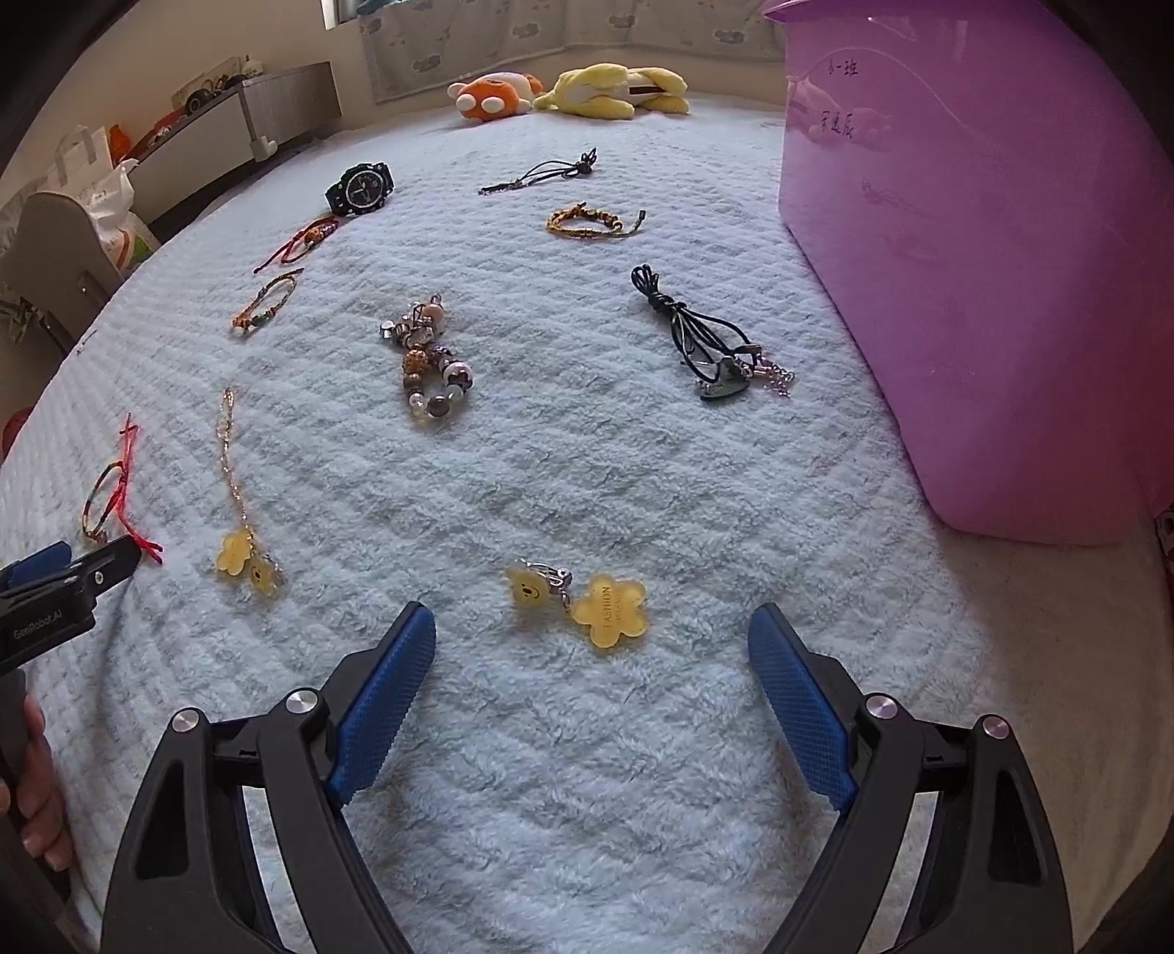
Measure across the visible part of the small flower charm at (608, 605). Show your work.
True span ≈ 2.0 cm
Edges: (607, 576), (610, 647)
Apparent span = √((610 - 607)² + (647 - 576)²) = 71 px
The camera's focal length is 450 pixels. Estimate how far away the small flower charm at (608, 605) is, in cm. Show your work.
Depth = focal length · true span / apparent span = 450 · 2.0 / 71 = 12.7 cm
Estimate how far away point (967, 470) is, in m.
0.110
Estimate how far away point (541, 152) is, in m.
0.387
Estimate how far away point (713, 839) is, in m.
0.084
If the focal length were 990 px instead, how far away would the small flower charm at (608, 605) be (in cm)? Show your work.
Depth = focal length · true span / apparent span = 990 · 2.0 / 71 = 27.9 cm
